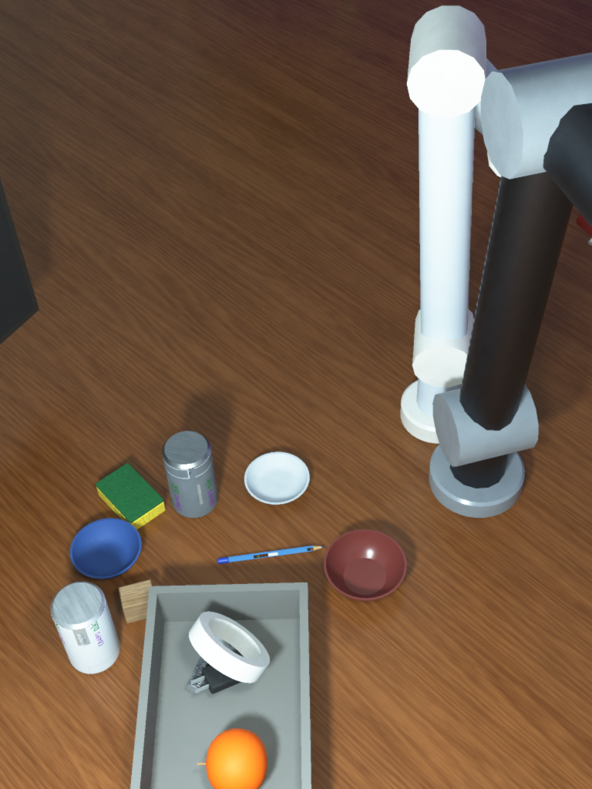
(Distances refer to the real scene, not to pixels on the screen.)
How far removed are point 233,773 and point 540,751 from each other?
0.369m

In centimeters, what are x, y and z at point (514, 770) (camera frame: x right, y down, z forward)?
(25.7, 44.2, 125.8)

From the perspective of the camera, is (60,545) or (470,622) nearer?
(470,622)

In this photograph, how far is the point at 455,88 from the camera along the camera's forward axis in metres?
1.144

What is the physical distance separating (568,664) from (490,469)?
0.273 metres

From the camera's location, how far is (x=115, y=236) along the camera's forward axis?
6.310 feet

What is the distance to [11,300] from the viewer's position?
1.575 meters

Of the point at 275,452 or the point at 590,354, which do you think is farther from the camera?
the point at 590,354

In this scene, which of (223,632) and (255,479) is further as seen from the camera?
(255,479)

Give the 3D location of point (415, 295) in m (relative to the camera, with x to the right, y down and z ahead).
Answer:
(0.200, -0.166, 1.795)

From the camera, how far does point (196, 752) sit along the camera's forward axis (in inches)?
50.48

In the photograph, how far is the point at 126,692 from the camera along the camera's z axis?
1.340 m

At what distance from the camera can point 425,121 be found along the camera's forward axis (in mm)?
1207

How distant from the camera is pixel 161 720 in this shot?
1311 mm

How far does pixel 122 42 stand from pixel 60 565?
53.07 inches

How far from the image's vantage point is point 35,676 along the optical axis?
4.457 ft

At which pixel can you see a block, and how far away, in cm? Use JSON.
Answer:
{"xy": [135, 600], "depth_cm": 138.0}

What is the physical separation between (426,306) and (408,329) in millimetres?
324
